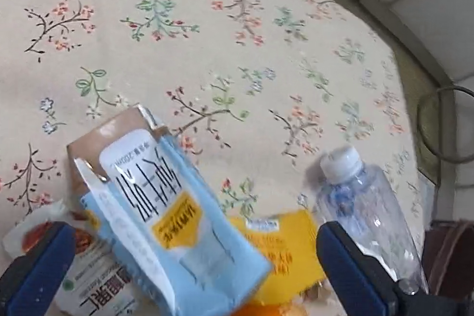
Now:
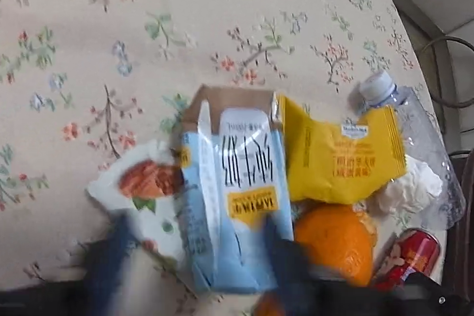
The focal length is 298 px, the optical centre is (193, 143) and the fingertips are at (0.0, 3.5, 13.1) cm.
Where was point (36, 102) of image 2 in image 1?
out of view
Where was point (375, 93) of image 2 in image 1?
[336, 173]
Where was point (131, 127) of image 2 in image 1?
[48, 189]
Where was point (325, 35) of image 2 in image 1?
[293, 95]
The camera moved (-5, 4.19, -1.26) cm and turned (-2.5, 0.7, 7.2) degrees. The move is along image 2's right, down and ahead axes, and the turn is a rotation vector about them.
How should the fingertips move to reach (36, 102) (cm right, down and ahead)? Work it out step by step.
Match in image 1: out of view, so can't triangulate
Depth by eye ~ 16.3 cm
Right of the camera ~ -9.6 cm
Down from the camera ~ -2.6 cm
Offset = (right, down, depth) - fingertips = (-9.6, -2.6, 16.3) - (0.0, 3.5, 13.1) = (-9.6, -6.1, 3.2) cm
Is that point where the fingertips would close? no
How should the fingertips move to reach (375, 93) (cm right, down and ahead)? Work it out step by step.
Match in image 1: (336, 173)
Lens distortion: too large to triangulate
Depth by eye ~ 21.3 cm
Right of the camera ~ 15.3 cm
Down from the camera ~ -4.2 cm
Offset = (right, down, depth) - fingertips = (15.3, -4.2, 21.3) - (0.0, 3.5, 13.1) = (15.3, -7.7, 8.2) cm
Is that point where the fingertips would close? no
